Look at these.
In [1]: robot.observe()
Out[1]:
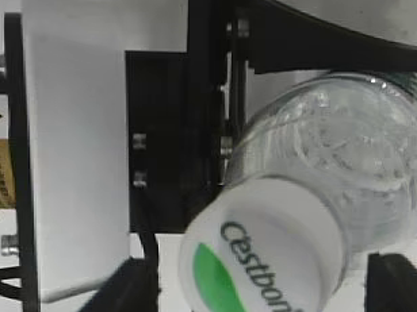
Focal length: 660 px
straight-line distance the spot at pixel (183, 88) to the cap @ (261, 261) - 10.2 centimetres
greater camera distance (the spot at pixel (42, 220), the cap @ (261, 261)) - the spot at pixel (42, 220)
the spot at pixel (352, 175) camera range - 16.1 centimetres
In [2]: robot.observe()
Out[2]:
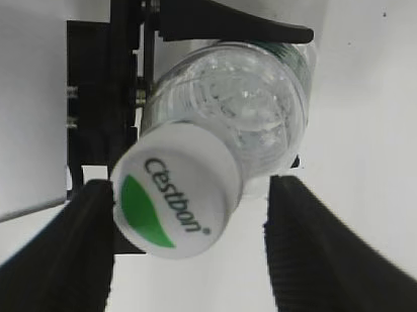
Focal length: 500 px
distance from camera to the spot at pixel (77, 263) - 8.9 centimetres
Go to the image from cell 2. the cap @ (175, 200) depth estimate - 11.6 centimetres
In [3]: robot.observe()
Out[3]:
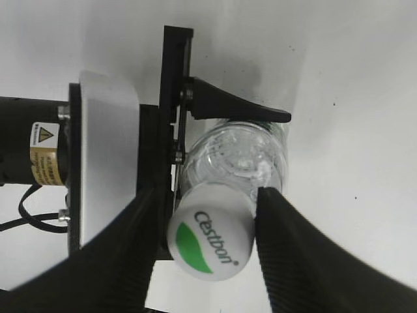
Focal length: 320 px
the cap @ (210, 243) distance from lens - 10.8 centimetres
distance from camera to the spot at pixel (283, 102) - 26.6 centimetres
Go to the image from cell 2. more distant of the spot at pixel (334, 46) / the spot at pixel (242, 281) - the spot at pixel (242, 281)
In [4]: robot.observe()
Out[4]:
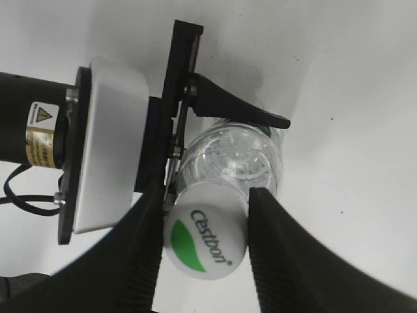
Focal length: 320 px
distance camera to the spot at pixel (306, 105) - 26.3 centimetres
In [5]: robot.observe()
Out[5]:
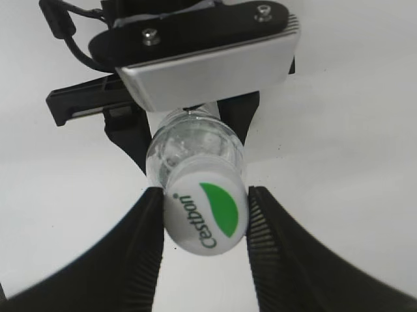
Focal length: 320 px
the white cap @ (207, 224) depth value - 10.9 centimetres
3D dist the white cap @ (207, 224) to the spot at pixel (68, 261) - 24.5 centimetres
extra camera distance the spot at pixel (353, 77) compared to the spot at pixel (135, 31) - 16.4 centimetres
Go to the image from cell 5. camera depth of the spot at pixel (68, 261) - 30.0 centimetres
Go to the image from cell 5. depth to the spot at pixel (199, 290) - 31.0 centimetres
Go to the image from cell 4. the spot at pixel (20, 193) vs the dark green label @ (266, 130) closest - the dark green label @ (266, 130)
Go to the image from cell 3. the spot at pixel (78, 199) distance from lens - 13.0 centimetres
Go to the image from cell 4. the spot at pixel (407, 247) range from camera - 27.6 centimetres
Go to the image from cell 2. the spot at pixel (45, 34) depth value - 13.3 centimetres
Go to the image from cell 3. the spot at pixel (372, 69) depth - 24.5 centimetres
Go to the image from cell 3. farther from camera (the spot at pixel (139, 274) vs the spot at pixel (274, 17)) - the spot at pixel (274, 17)
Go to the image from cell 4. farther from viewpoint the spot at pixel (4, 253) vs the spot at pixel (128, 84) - the spot at pixel (4, 253)
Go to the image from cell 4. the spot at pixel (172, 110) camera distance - 20.0 centimetres
